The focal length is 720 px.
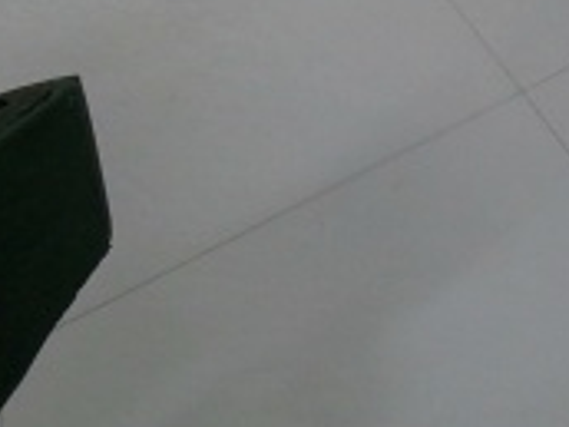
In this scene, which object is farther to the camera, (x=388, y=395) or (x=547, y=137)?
(x=547, y=137)

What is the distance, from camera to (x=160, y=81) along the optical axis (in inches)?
7.86

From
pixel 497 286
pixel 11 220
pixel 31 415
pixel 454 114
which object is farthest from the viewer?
pixel 454 114

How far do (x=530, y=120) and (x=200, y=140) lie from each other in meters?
0.097

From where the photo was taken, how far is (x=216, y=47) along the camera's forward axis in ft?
0.675

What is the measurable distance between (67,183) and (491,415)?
123 mm

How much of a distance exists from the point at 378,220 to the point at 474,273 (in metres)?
0.029

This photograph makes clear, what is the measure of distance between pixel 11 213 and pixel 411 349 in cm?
11.8

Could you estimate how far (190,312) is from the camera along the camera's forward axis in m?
0.175

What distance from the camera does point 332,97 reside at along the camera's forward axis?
203 millimetres

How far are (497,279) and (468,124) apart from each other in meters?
0.048

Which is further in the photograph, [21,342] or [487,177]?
[487,177]

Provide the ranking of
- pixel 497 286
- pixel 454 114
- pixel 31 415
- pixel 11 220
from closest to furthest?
1. pixel 11 220
2. pixel 31 415
3. pixel 497 286
4. pixel 454 114

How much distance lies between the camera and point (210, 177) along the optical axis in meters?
0.190

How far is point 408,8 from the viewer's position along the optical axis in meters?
0.220

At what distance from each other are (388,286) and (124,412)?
0.222 feet

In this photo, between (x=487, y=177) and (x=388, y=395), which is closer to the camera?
(x=388, y=395)

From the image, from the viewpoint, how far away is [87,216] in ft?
0.308

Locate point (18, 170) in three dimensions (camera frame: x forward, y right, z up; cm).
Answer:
(8.0, -2.8, 0.5)

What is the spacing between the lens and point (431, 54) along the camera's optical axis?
21.3 cm

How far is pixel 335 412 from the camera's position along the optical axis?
16.8cm

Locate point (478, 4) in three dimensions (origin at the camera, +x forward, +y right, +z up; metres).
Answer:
(0.223, 0.063, 0.068)

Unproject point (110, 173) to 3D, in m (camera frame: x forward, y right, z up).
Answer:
(0.187, -0.042, 0.010)
